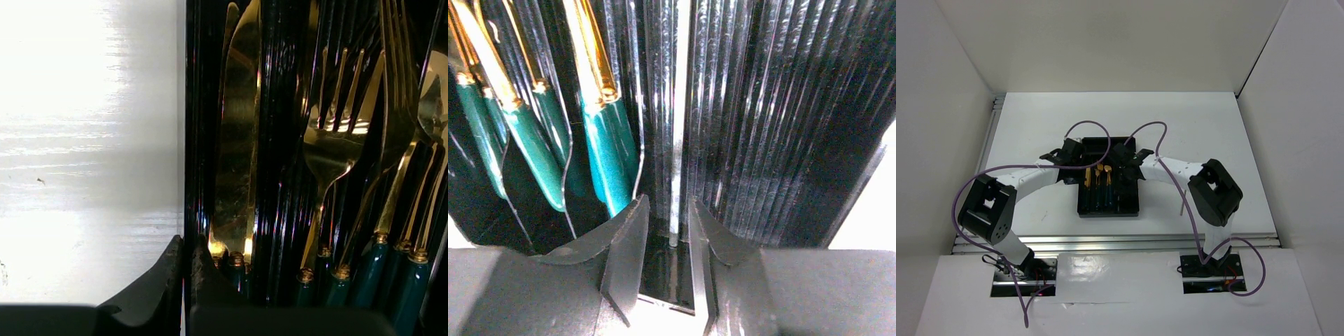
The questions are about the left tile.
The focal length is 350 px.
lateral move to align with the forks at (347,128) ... Right by 2.6 inches.
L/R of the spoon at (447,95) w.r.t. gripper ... Right.
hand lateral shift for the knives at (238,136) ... Right by 0.8 inches.
